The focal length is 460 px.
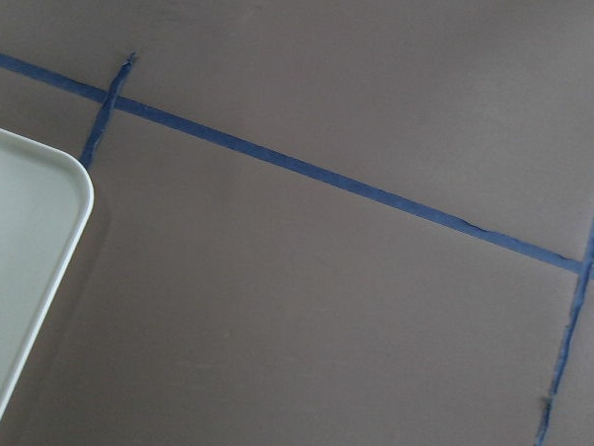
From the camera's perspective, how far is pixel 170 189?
0.339 meters

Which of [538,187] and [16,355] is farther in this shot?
[538,187]

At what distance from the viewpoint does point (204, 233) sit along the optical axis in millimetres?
339

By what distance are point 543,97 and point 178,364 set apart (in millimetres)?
363

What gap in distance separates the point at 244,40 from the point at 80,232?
0.189m

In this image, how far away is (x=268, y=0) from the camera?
1.189 ft

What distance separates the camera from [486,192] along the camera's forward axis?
14.68 inches

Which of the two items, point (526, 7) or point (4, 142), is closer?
point (4, 142)

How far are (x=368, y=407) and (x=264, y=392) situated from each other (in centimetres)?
7.9

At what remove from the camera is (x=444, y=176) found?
36.9 cm

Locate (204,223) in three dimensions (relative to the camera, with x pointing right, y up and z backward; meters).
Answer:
(-0.069, 0.000, -0.340)

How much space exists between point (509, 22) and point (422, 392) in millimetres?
313

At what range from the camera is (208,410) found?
1.077 feet

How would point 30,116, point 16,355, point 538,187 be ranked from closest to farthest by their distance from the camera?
point 16,355 < point 30,116 < point 538,187

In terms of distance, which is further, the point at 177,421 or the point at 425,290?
the point at 425,290

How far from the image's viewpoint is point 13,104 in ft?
1.079

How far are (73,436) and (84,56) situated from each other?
0.273 metres

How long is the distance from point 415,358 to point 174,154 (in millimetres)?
240

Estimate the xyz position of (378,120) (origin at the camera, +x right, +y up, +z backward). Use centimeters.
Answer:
(6.5, 8.1, -36.6)

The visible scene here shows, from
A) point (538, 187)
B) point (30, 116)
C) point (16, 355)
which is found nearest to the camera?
point (16, 355)

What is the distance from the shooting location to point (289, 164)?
1.158 ft

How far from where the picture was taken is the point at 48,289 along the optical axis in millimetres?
314

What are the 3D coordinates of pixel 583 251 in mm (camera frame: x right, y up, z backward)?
(236, -23, -380)
